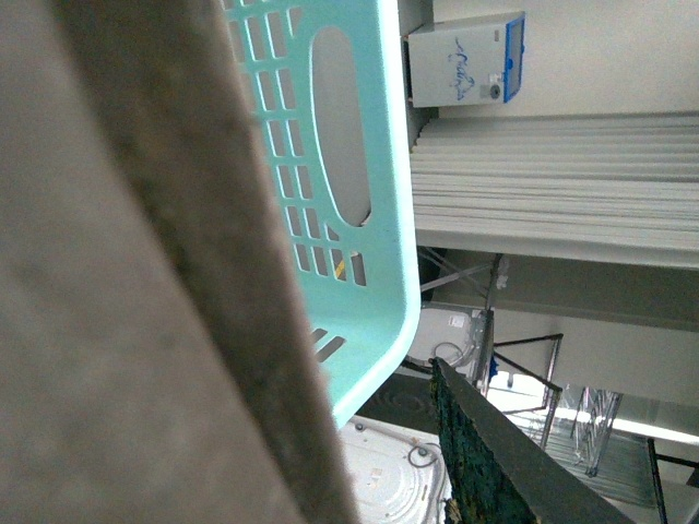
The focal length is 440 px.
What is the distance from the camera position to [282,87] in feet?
0.83

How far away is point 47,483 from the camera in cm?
6.2

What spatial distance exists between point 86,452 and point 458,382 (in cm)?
6.6

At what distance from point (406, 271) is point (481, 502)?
0.18 m

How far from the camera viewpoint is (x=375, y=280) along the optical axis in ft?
0.89

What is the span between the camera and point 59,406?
2.59 inches

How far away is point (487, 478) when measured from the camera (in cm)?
7.5

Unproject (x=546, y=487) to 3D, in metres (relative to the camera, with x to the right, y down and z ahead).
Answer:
(0.028, 0.031, 0.062)

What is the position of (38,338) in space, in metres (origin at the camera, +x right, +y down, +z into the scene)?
(-0.048, 0.011, 0.067)

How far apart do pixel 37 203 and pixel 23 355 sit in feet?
0.09

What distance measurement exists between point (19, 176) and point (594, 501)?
102 millimetres

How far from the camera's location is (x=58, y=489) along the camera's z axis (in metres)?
0.06

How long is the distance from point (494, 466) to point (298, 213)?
23.3cm

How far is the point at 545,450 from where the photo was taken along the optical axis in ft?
0.22

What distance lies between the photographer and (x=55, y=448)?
0.06m

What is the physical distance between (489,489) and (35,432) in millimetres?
72

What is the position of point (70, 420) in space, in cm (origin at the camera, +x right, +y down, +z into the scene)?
(-4.3, 2.3, 6.6)

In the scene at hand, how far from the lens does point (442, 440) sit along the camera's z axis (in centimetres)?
9.4
